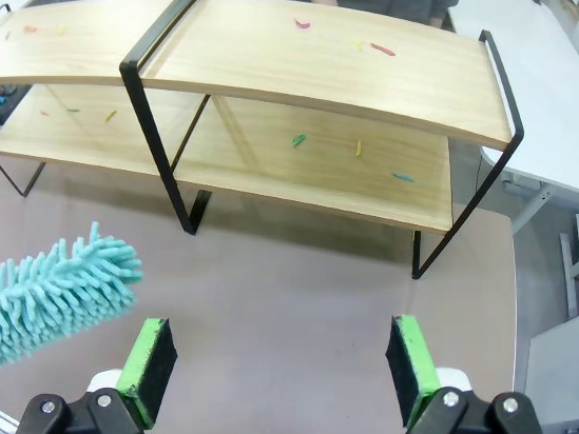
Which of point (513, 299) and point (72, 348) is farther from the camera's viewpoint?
point (513, 299)

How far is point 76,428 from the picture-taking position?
78mm

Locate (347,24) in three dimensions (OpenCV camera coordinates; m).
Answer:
(0.073, -0.236, 0.423)

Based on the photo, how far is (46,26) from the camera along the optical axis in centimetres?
44.3

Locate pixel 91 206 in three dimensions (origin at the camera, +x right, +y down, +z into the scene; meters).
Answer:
(-0.387, -0.021, 0.676)

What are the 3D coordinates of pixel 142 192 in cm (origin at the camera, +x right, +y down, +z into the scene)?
(-28.2, -4.8, 69.6)

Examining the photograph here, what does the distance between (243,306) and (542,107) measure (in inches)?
37.50

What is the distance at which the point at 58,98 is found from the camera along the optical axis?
2.015 ft

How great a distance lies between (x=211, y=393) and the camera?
0.520 m

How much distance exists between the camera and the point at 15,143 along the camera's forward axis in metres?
0.556

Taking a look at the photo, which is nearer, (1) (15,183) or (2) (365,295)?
(2) (365,295)

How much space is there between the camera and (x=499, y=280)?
622mm

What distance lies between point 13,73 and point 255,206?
1.518ft

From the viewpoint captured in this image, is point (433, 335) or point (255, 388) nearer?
point (255, 388)

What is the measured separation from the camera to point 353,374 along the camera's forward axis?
21.28 inches

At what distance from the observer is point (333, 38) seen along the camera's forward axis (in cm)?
40.5

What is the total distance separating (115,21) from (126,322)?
46.3 centimetres

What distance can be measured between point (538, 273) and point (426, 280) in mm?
1135

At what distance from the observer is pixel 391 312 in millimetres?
593

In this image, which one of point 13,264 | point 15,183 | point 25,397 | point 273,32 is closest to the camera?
point 13,264

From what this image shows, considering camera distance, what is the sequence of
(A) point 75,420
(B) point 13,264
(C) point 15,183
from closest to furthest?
1. (A) point 75,420
2. (B) point 13,264
3. (C) point 15,183

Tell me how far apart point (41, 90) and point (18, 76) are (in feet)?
0.978

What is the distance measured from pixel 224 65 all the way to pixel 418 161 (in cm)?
32.3
